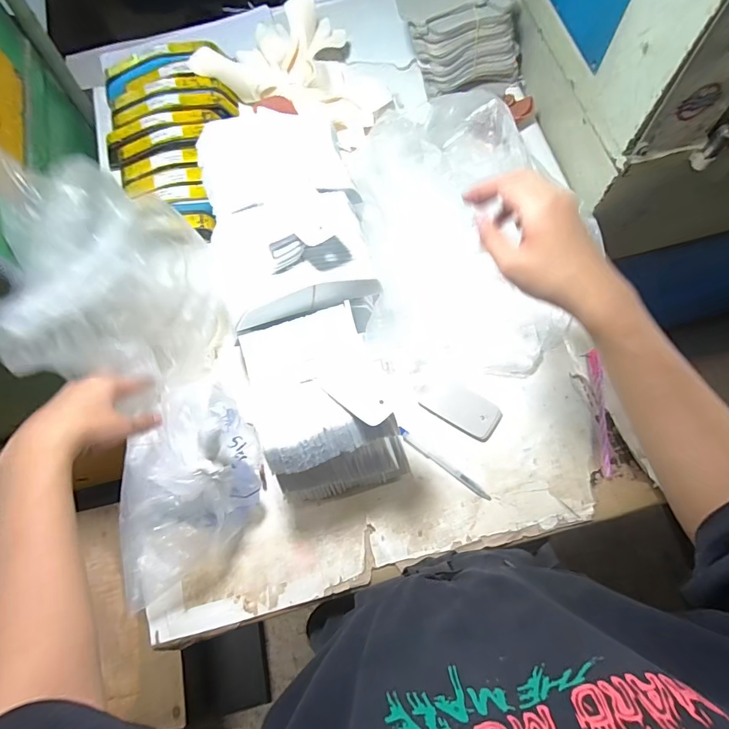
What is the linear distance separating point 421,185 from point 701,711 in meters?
0.579

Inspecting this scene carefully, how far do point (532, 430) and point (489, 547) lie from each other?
16.0 cm

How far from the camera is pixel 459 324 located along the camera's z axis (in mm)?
599

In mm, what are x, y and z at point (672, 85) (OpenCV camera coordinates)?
(328, -296, 457)

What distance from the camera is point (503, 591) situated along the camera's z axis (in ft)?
1.151

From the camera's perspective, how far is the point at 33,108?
66.8cm

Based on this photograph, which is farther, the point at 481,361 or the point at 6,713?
the point at 481,361

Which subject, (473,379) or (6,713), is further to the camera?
(473,379)

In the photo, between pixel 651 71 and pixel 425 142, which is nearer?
pixel 651 71

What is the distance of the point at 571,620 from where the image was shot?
11.72 inches

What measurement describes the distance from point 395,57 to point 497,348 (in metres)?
0.592

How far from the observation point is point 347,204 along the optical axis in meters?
0.558

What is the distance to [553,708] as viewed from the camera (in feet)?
0.724

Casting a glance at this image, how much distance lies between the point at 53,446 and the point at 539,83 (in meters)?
0.836

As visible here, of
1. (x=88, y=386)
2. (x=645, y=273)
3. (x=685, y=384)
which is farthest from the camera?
(x=645, y=273)

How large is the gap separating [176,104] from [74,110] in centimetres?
20.3

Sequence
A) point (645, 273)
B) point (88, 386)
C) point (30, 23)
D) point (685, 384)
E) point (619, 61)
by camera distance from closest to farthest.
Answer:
1. point (685, 384)
2. point (88, 386)
3. point (619, 61)
4. point (30, 23)
5. point (645, 273)

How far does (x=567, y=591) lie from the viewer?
0.349 meters

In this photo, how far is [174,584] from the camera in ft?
1.770

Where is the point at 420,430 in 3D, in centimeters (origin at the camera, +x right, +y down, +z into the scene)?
(7.6, 8.8, 57.2)

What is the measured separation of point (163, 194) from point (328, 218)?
303mm

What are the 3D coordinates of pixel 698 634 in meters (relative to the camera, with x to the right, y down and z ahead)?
(0.213, 0.172, 0.262)

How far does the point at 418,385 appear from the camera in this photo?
590 mm
